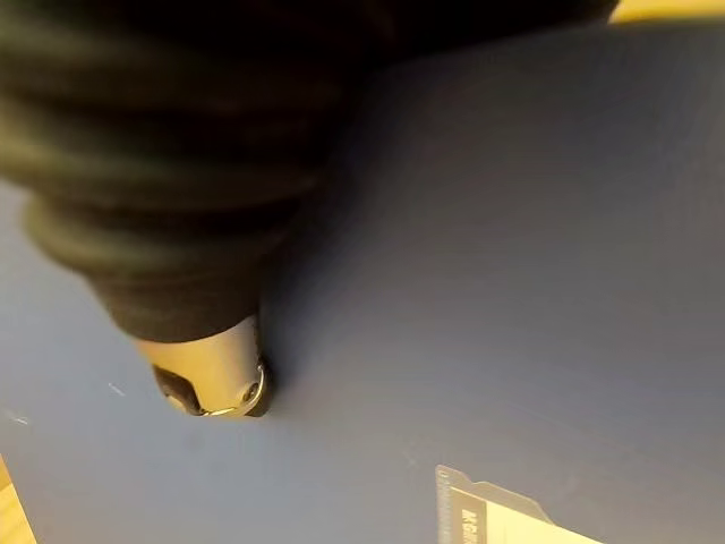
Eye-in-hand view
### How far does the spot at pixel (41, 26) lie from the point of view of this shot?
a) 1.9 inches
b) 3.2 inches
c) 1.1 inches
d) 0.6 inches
b

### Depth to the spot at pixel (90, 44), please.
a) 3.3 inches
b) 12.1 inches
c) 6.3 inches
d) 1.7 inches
a

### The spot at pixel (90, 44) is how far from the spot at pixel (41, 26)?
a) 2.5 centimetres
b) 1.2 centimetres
b

